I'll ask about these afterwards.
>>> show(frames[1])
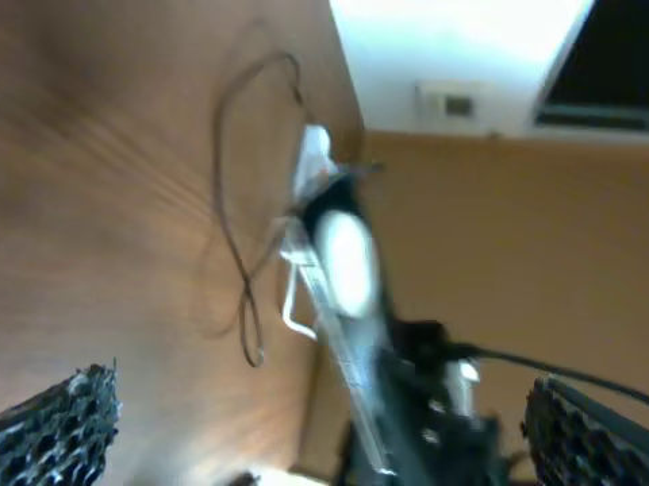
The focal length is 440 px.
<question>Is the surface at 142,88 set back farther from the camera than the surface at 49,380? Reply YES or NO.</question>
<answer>YES.</answer>
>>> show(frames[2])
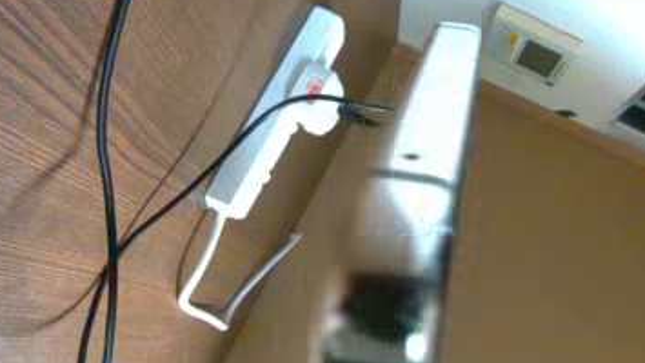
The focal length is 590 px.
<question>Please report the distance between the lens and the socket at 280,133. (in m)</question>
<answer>The socket at 280,133 is at a depth of 0.542 meters.</answer>
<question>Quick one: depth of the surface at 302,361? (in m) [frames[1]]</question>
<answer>The distance from the camera to the surface at 302,361 is 0.846 meters.</answer>
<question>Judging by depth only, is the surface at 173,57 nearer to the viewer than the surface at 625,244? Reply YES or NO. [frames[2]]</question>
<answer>YES.</answer>
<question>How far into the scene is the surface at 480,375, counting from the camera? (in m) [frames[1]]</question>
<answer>Measured from the camera, the surface at 480,375 is 0.895 meters away.</answer>
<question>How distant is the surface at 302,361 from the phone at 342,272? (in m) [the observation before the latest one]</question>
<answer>In the real scene, the phone at 342,272 and the surface at 302,361 are separated by 0.655 meters, point to point.</answer>
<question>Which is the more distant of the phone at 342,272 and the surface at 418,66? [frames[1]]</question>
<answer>Of the phone at 342,272 and the surface at 418,66, the one with the larger depth is the surface at 418,66.</answer>
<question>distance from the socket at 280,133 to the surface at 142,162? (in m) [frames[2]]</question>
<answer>Between the socket at 280,133 and the surface at 142,162, the distance is 0.163 meters.</answer>
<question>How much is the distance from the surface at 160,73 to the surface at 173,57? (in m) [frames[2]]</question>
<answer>The vector from the surface at 160,73 to the surface at 173,57 has a length of 0.013 meters.</answer>
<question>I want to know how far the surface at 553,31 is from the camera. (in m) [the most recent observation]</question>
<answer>The distance between the lens and the surface at 553,31 is 0.764 meters.</answer>
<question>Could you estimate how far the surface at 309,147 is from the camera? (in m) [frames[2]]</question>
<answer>Relative to the camera, the surface at 309,147 sits at a depth of 0.790 meters.</answer>
